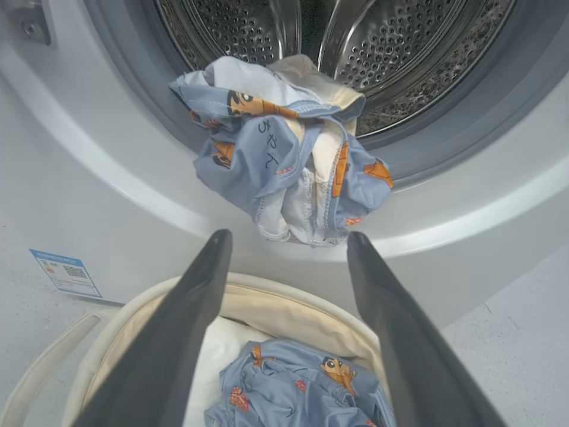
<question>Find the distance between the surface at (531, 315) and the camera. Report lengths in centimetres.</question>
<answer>Roughly 65cm.</answer>
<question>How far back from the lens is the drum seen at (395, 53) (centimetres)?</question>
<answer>Roughly 50cm.</answer>
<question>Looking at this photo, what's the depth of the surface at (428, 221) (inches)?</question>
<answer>Roughly 12in.</answer>
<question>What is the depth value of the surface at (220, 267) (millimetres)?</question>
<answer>Roughly 93mm.</answer>
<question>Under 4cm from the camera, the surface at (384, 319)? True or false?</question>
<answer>False.</answer>
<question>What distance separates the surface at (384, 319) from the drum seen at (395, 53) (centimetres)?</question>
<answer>Roughly 55cm.</answer>
